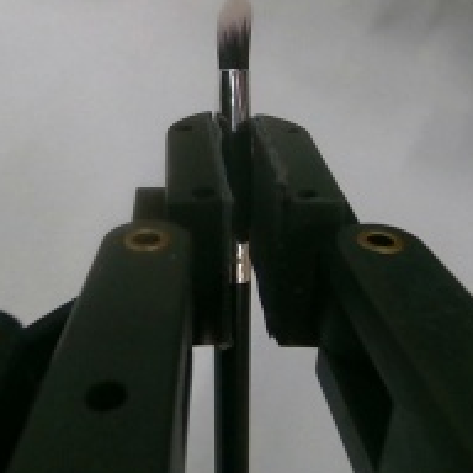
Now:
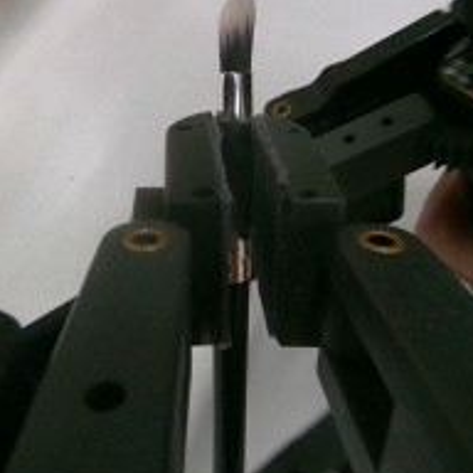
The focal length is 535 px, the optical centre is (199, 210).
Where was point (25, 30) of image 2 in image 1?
out of view
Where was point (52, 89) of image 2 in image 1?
out of view
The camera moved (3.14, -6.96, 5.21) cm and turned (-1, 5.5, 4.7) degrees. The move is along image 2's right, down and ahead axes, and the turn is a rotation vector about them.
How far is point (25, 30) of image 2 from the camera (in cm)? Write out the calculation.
Match in image 1: out of view, so can't triangulate
Depth by eye: about 25.1 cm
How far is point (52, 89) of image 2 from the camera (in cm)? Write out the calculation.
Match in image 1: out of view, so can't triangulate
Depth by eye: about 23.9 cm
